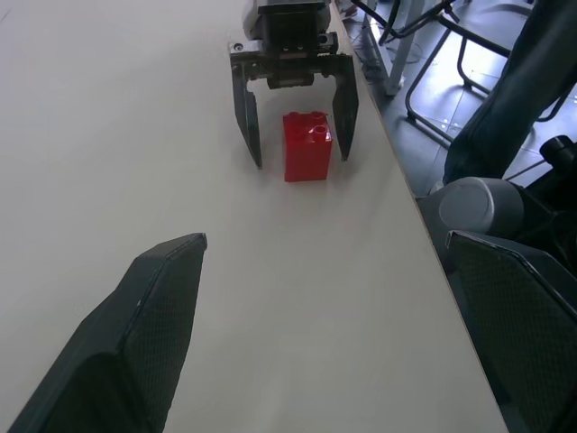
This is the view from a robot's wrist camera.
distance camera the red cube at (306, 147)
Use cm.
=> around 23.7 centimeters
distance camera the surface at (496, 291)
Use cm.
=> around 7.9 centimeters
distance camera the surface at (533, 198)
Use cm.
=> around 43.4 centimeters
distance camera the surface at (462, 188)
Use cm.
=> around 47.5 centimeters
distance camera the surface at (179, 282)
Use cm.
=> around 7.9 centimeters
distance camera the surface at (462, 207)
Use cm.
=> around 46.3 centimeters
